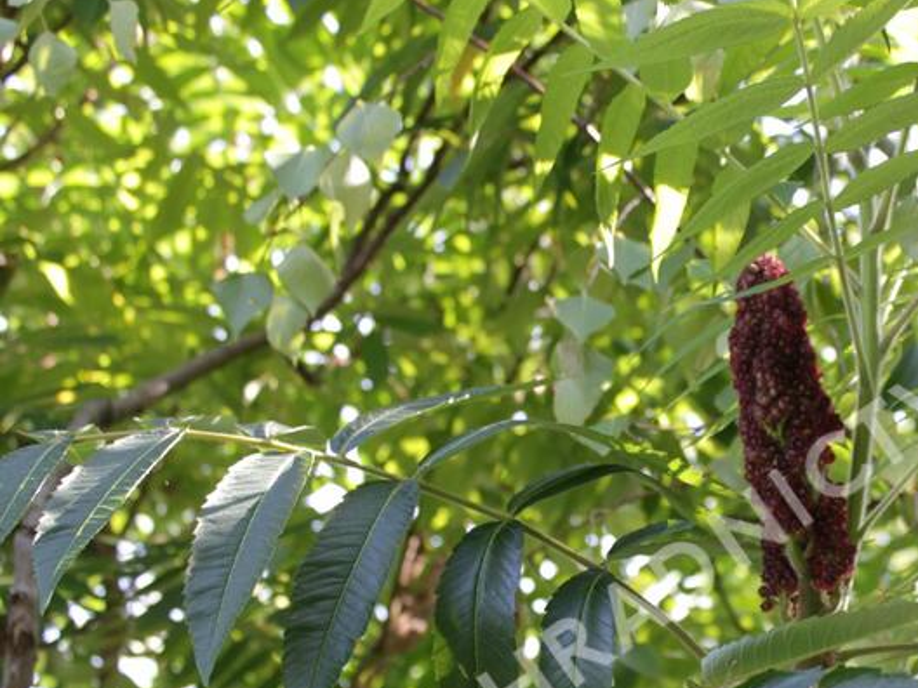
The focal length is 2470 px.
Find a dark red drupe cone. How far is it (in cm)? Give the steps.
Location: (788, 433)
Opposite edges: (757, 259), (816, 589)
Size in pixels = sqrt((816 - 757)**2 + (589 - 259)**2) = 335 px
Physical size ~ 16.0 cm
Distance = focal length * physical size / size in pixels = 2470 * 16.0 / 335 = 118.0 cm
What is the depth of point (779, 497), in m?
1.169
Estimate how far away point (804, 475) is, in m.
1.163
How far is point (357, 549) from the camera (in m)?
1.073
